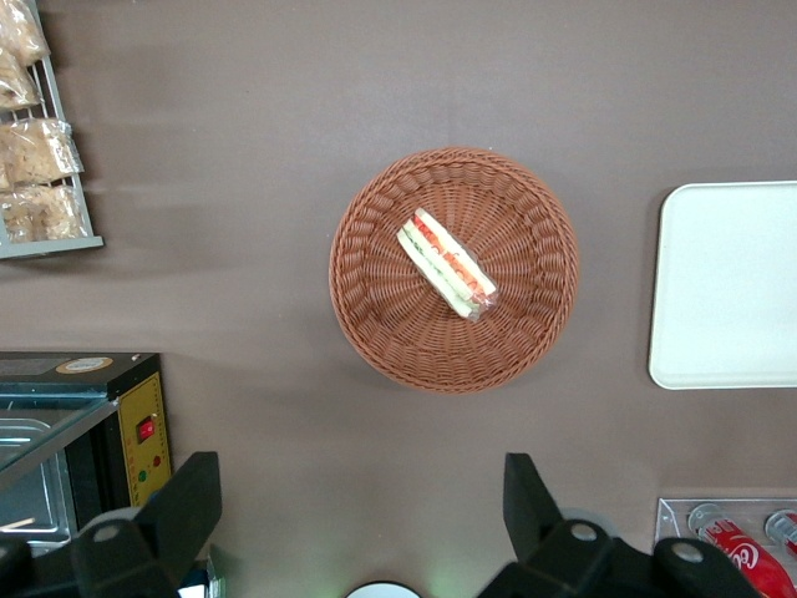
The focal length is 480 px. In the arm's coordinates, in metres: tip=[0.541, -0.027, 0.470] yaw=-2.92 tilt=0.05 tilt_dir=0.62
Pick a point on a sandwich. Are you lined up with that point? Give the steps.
Sandwich: pixel (446, 263)
Where the gripper would land: (405, 279)
Gap right in the image: about 0.047 m
Gap up in the image: about 0.029 m
Image right, in the arm's axes = (cos(yaw), sin(yaw)) = (cos(-2.92), sin(-2.92)) = (-0.976, -0.220)
Image up, in the arm's axes = (-sin(yaw), cos(yaw)) = (0.220, -0.976)
Move = gap right * image right + gap up * image up = 0.047 * (-0.976, -0.220) + 0.029 * (0.220, -0.976) = (-0.039, -0.039) m
Goal = tip + move = (0.541, -0.027) + (-0.039, -0.039) = (0.502, -0.066) m
Length of the move = sqrt((-0.039)^2 + (-0.039)^2) = 0.055 m
Lined up (within 0.02 m)? 0.055 >= 0.02, so no
